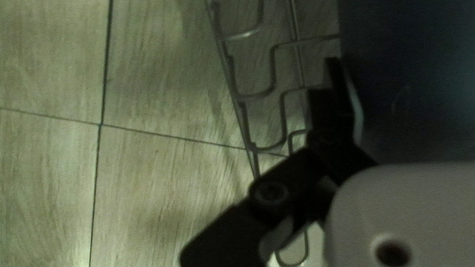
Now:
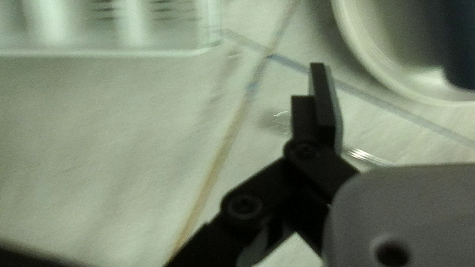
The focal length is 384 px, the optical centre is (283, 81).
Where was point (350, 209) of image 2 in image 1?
on the gripper
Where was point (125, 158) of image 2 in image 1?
out of view
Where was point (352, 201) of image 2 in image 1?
on the gripper
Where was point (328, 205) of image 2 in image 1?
on the gripper
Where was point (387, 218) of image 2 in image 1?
on the gripper
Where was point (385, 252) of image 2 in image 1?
on the gripper
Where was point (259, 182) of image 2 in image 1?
on the gripper
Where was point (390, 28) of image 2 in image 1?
out of view
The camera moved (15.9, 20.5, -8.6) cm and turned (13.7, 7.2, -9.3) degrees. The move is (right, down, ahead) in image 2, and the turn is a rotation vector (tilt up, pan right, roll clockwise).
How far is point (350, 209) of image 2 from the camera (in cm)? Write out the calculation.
In image 1: it moves with the camera, so can't triangulate
Depth by eye ≈ 7.4 cm
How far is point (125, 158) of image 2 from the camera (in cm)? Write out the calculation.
In image 1: out of view, so can't triangulate
Depth by eye ≈ 36.7 cm
